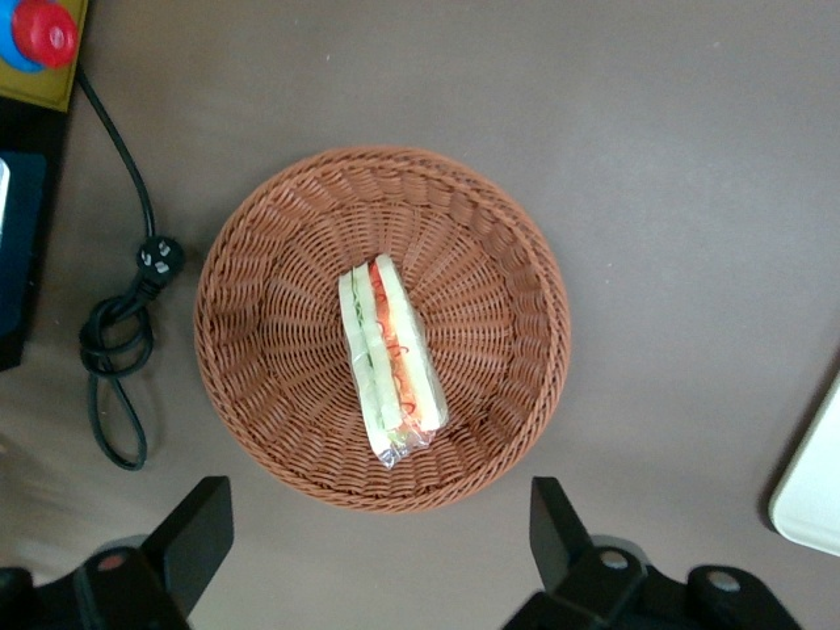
Question: What is the separation between the fingertips and the basket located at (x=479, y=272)? Tell me briefly.
Answer: The basket is 0.278 m away.

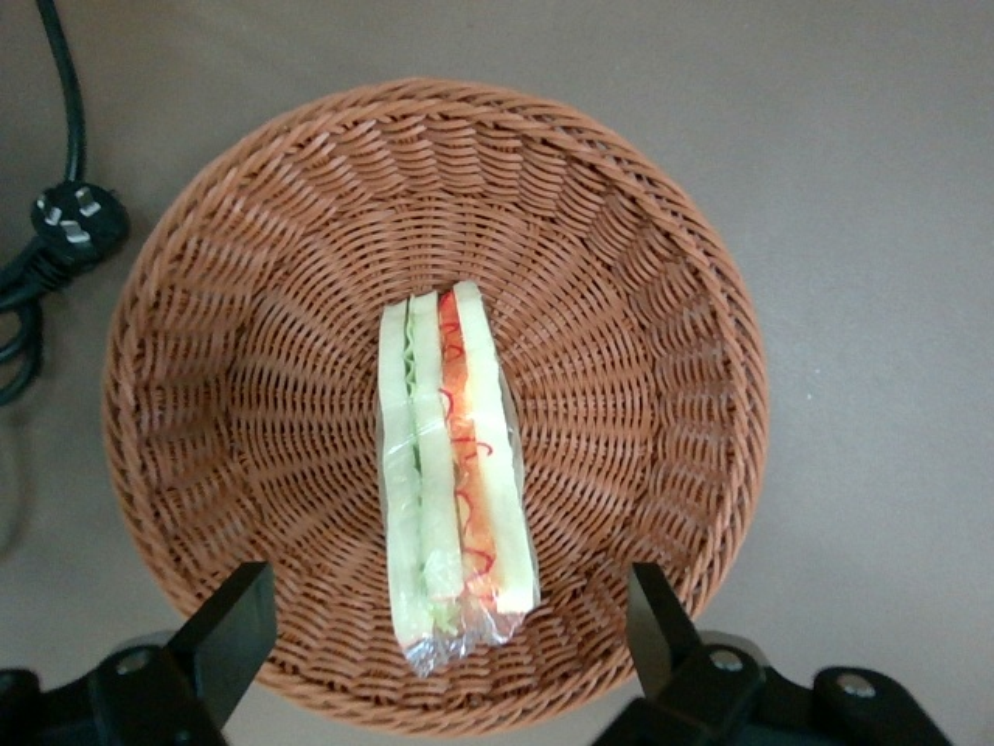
Question: What is the separation between the fingertips and the basket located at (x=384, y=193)? Tell me briefly.
Answer: The basket is 0.196 m away.

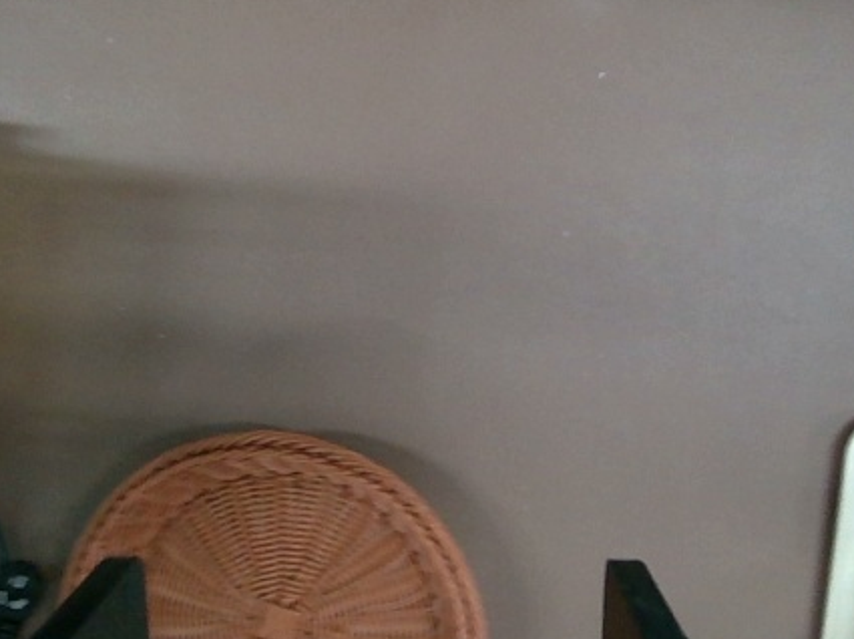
Question: What is the separation between the fingertips and the basket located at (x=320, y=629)? Tell me briefly.
Answer: The basket is 0.434 m away.

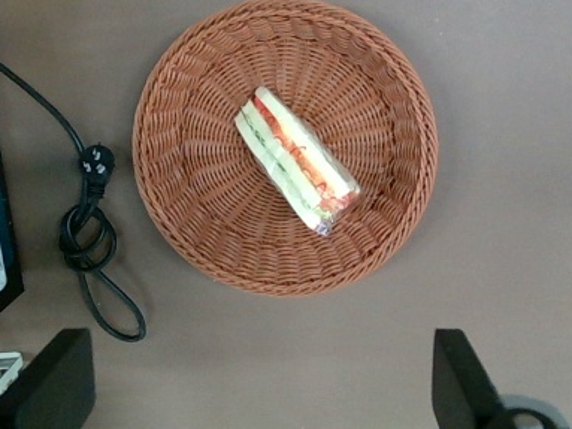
Question: What is the separation between the fingertips and the basket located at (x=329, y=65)? Tell me briefly.
Answer: The basket is 0.436 m away.

